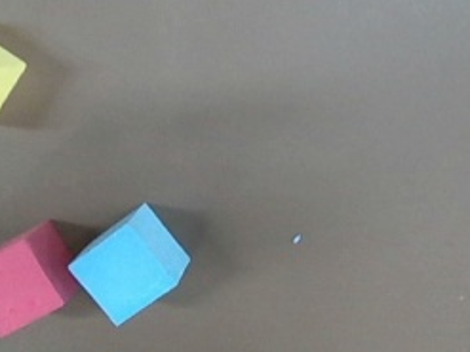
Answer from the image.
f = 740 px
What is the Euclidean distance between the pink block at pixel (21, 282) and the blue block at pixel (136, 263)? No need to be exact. 4 in
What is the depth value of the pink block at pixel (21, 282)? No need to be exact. 22 in
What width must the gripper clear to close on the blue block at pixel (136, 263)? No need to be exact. 3 in
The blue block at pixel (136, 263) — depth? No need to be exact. 22 in
